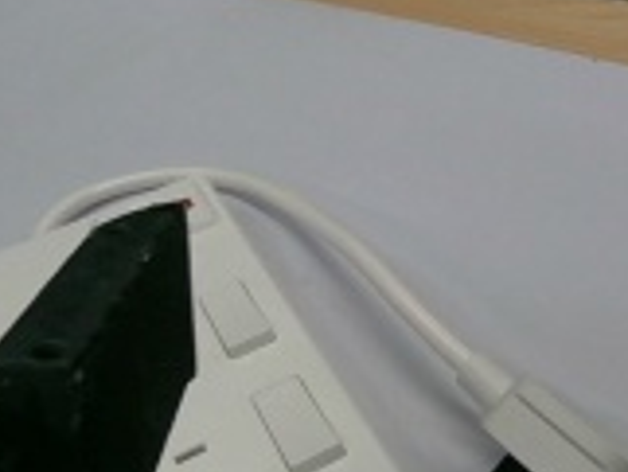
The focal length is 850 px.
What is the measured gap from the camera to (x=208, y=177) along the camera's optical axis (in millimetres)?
337

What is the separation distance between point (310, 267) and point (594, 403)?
0.11m

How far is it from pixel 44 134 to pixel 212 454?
230 mm

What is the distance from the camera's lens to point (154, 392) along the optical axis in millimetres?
91

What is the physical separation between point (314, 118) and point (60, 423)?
0.994 ft

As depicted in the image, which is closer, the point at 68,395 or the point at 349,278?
the point at 68,395

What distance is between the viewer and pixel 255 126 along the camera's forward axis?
370mm

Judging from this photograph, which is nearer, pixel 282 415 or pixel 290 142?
pixel 282 415

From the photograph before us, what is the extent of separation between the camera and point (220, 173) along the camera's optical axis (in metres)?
0.34

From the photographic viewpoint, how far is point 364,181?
32.7 centimetres

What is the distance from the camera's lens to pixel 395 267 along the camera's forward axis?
11.36 inches

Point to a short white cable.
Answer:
(345, 243)

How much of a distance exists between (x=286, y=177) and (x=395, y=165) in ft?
0.14

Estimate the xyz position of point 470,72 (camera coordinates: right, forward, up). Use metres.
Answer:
(0.070, 0.375, 0.074)

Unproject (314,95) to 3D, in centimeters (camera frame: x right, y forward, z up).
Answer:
(0.1, 38.1, 6.4)

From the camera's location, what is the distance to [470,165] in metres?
0.32

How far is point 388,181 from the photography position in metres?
0.33

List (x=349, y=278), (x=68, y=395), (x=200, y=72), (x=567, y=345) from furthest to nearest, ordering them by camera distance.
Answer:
(x=200, y=72)
(x=349, y=278)
(x=567, y=345)
(x=68, y=395)
